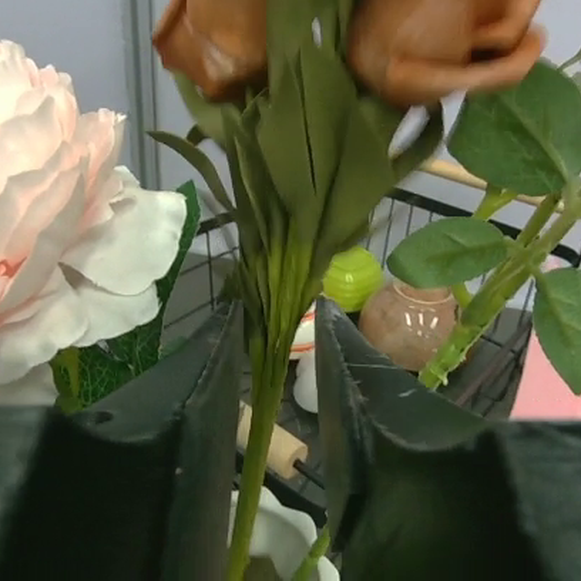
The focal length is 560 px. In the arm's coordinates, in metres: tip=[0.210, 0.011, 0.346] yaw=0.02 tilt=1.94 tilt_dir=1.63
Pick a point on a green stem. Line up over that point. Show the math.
Green stem: at (315, 553)
Spot straight below the gripper: (277, 311)
Offset right in the image: about 0.020 m
Offset up in the image: about -0.008 m
Image right, in the arm's axes = (cos(yaw), sin(yaw)) = (cos(0.02), sin(0.02)) = (1.000, 0.020)
Image up, in the arm's axes = (-sin(yaw), cos(yaw)) = (-0.020, 1.000)
Move = offset right * image right + offset up * image up = 0.020 * (1.000, 0.020) + (-0.008) * (-0.020, 1.000) = (0.020, -0.008) m
Goal = tip + move = (0.210, 0.011) + (0.020, -0.008) = (0.230, 0.003) m
Distance to move = sqrt(0.020^2 + (-0.008)^2) = 0.022 m
Lined up to begin with (within 0.02 m)? 0.022 >= 0.02, so no
